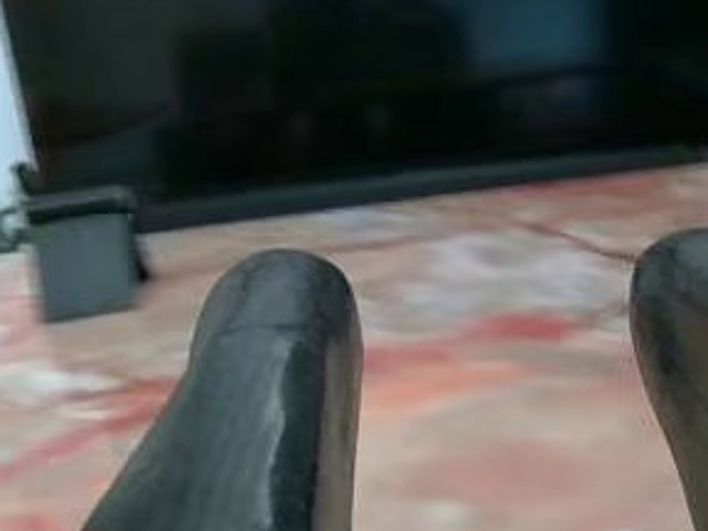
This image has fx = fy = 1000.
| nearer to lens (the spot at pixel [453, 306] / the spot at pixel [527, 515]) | The spot at pixel [527, 515]. |
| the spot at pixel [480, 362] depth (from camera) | 48.1 centimetres. |
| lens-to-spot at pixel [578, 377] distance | 44.8 centimetres. |
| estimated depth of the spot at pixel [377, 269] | 67.5 centimetres. |
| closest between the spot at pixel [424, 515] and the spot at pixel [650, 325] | The spot at pixel [650, 325]. |
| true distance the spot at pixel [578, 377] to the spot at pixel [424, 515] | 13.1 centimetres. |
